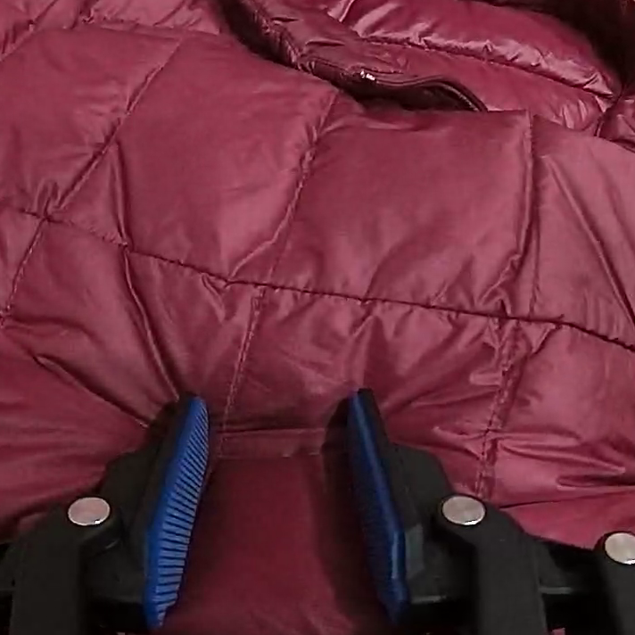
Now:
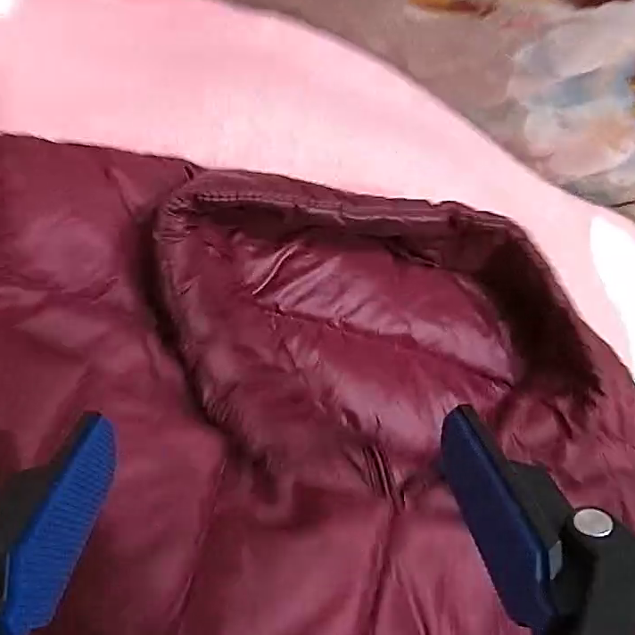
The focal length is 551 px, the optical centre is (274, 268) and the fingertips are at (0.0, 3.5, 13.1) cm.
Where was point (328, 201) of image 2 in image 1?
out of view
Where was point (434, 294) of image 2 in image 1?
[506, 22]
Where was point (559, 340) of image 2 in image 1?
out of view
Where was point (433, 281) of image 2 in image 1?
[503, 14]
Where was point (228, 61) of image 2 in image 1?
out of view
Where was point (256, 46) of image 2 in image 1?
out of view
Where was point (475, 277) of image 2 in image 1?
[545, 10]
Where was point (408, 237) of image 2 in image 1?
out of view
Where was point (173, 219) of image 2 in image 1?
out of view
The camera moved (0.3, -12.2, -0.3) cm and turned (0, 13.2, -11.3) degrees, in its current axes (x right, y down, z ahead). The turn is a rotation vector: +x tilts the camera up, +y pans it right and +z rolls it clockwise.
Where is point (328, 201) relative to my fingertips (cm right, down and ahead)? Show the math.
Same point in image 1: out of view, so can't triangulate
Depth: about 22.6 cm
Right of the camera = (x - centre x) * depth / focal length = (328 - 274) * 22.6 / 551 = 2.2 cm
Down from the camera = (y - centre y) * depth / focal length = (201 - 268) * 22.6 / 551 = -2.7 cm
From the fingertips = (right, down, depth) - fingertips = (2.2, -2.7, 22.6) - (0.0, 3.5, 13.1) = (2.2, -6.2, 9.5) cm
Is that point where the fingertips would close? no
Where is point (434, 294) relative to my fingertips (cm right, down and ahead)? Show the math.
Same point in image 1: (506, 22)
Lens distortion: too large to triangulate
Depth: about 27.4 cm
Right of the camera: about 8.2 cm
Down from the camera: about 1.3 cm
From the fingertips = (right, down, depth) - fingertips = (8.2, 1.3, 27.4) - (0.0, 3.5, 13.1) = (8.2, -2.2, 14.3) cm
Is that point where the fingertips would close? no
